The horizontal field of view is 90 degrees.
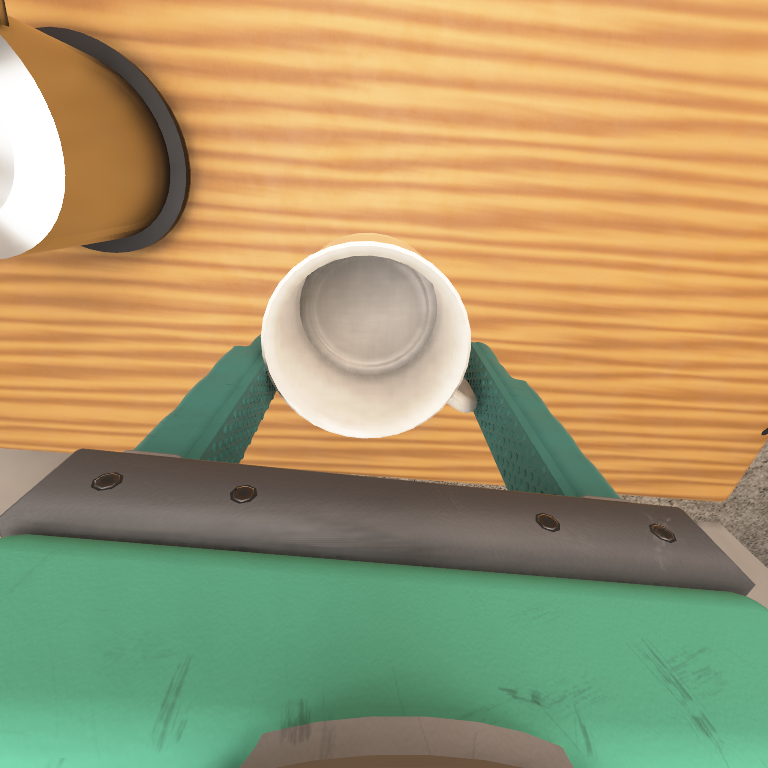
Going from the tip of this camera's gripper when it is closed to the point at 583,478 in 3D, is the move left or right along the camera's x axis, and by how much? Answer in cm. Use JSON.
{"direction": "right", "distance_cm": 5.8}

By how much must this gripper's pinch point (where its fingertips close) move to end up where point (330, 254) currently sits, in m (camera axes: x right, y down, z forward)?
(-0.016, -0.026, -0.078)

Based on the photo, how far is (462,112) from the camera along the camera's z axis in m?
0.45

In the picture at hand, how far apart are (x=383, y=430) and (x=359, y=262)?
0.272 feet

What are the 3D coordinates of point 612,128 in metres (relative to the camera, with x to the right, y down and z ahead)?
(0.277, -0.310, 0.463)

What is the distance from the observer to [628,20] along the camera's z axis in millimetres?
418

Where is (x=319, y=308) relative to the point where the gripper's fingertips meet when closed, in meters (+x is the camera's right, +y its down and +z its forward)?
(-0.031, -0.021, -0.012)

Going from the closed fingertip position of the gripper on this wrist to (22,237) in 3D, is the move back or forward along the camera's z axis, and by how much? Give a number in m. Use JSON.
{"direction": "forward", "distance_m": 0.111}

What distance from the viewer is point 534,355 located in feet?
1.95

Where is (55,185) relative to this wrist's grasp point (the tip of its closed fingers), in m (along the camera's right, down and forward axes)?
(-0.260, -0.140, 0.096)

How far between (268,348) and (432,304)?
3.47 inches

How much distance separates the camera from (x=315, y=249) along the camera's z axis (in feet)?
1.69

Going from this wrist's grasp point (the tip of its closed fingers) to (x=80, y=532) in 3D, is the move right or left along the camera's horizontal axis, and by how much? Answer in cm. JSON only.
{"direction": "left", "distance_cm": 4.5}

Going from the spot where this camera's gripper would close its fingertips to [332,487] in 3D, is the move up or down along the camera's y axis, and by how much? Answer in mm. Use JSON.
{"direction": "down", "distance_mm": 38}

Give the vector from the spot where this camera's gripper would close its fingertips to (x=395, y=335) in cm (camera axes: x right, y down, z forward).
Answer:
(0.8, -0.8, -0.5)

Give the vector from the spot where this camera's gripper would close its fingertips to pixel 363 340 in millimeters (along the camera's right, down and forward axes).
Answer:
(-9, -5, -4)

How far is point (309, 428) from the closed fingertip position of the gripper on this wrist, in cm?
46.2

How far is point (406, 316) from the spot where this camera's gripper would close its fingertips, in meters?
0.02

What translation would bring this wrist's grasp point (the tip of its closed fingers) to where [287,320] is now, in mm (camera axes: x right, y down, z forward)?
(-39, -9, -43)

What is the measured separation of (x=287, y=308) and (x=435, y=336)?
74 millimetres
